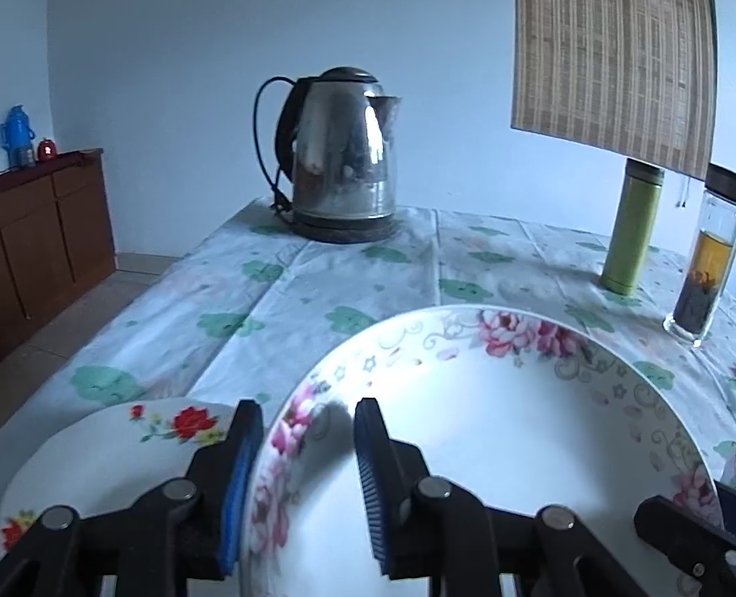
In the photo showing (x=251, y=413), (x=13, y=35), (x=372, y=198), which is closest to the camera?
(x=251, y=413)

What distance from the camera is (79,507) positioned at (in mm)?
170

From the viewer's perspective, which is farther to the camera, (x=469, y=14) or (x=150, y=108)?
(x=150, y=108)

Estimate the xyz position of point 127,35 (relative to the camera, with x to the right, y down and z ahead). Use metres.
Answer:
(-1.195, -1.414, 1.553)

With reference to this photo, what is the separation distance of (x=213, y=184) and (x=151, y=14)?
1.017 metres

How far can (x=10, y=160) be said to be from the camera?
152.2cm

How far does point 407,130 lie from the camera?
1707 millimetres

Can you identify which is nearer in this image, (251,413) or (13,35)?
(251,413)

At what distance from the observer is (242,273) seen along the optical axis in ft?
1.537

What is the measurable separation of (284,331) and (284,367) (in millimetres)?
53

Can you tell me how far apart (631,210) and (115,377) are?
0.626 meters

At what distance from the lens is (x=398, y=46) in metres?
1.531

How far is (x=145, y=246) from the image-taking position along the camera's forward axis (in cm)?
213.3

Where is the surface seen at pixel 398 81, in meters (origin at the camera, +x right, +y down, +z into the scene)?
(0.159, -0.937, 1.606)

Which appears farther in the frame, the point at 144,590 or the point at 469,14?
the point at 469,14

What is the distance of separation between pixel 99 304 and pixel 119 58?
1361mm

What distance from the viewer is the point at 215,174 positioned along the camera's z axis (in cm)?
189.6

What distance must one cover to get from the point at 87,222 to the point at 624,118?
282.6cm

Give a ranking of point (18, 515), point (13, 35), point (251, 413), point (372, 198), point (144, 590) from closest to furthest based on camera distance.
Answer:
point (144, 590) → point (251, 413) → point (18, 515) → point (372, 198) → point (13, 35)

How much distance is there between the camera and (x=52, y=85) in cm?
168.7

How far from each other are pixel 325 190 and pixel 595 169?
1.650 metres

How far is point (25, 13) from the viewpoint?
1292mm

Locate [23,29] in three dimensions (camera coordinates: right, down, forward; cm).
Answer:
(-188.9, -160.4, 132.9)
